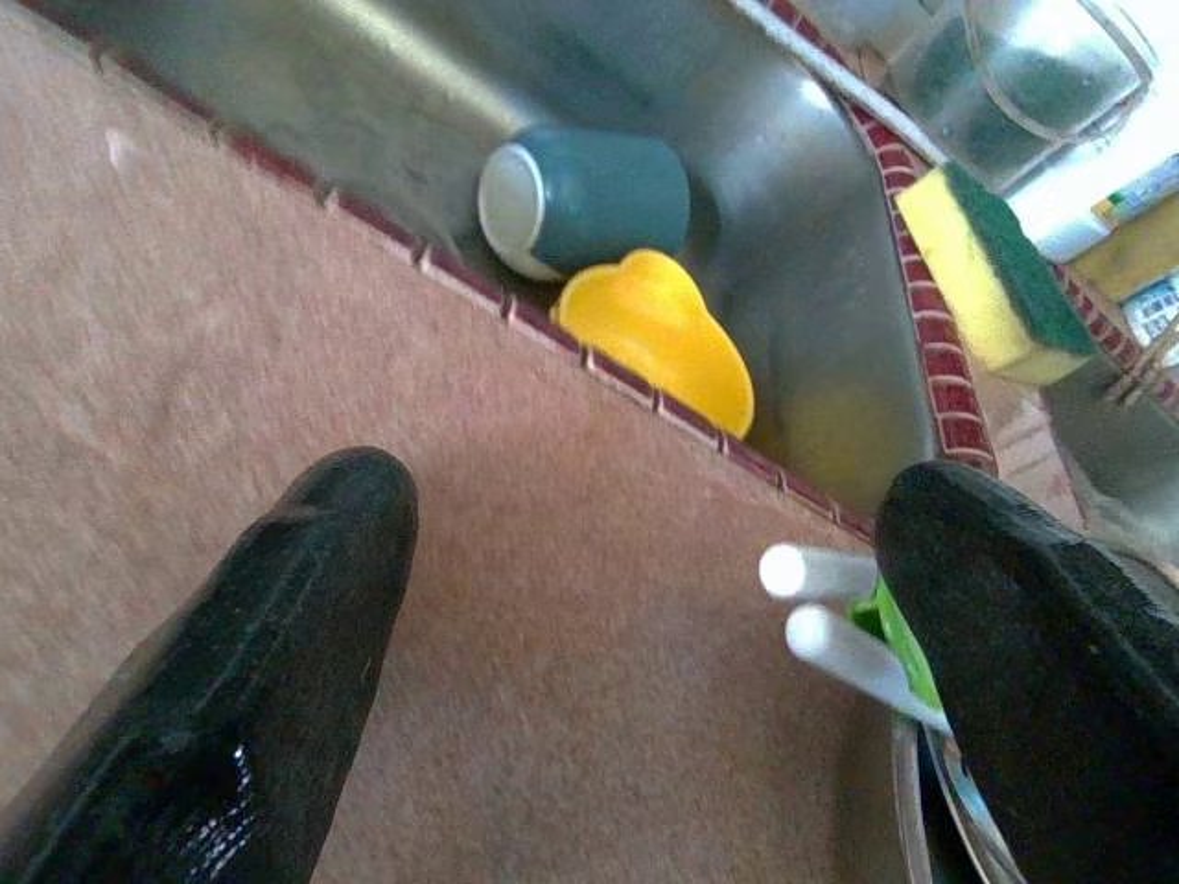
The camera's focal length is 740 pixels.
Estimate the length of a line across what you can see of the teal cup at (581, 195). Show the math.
Actual span: about 11.6 cm
Edge pixels: (479, 219), (684, 172)
Span in the image = sqrt((684 - 479)^2 + (219 - 172)^2) = 210 px
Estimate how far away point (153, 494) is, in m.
0.098
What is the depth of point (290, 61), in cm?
38.5
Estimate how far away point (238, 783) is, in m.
0.056
